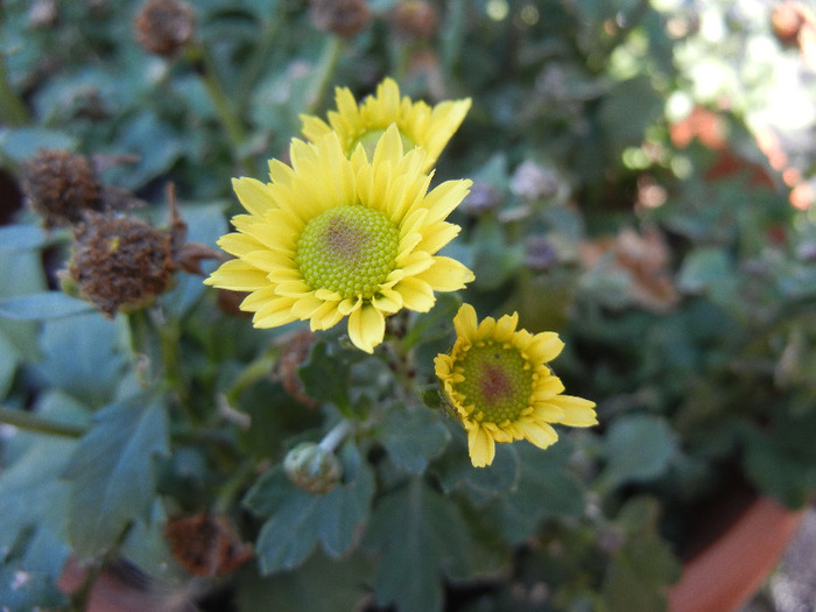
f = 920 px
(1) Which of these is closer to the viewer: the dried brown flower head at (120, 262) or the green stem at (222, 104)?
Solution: the dried brown flower head
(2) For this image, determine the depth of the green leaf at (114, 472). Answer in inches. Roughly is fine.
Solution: about 6 inches
